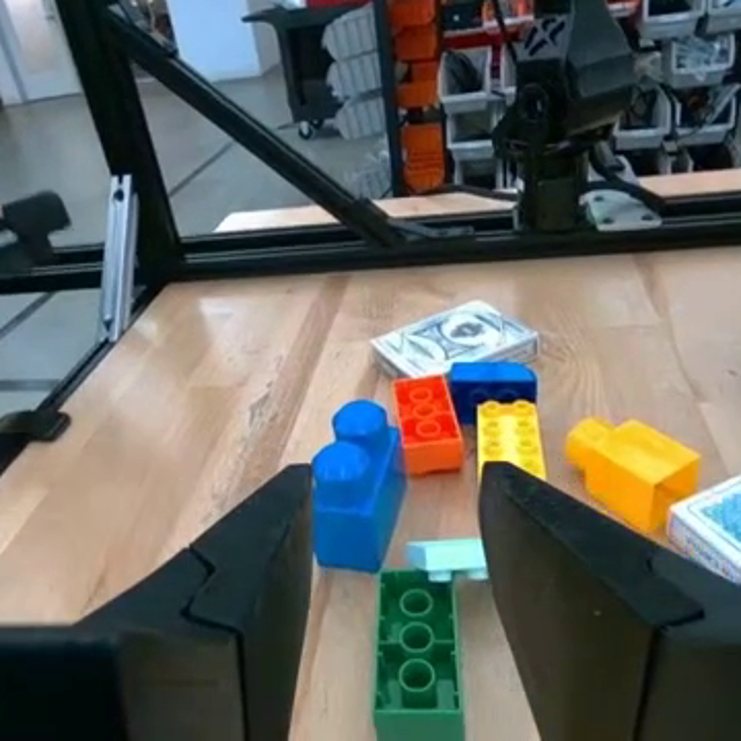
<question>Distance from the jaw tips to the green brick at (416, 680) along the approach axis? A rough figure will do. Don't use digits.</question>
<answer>Ninety-six millimetres</answer>
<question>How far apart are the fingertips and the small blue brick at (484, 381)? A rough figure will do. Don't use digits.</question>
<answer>Two hundred seventy-six millimetres</answer>
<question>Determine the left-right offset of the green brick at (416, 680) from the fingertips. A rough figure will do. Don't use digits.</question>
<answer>Right: twenty-one millimetres</answer>
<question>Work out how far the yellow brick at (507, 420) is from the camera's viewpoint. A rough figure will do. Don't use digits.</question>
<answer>Three hundred fifty-seven millimetres</answer>
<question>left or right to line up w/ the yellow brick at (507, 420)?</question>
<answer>Right</answer>
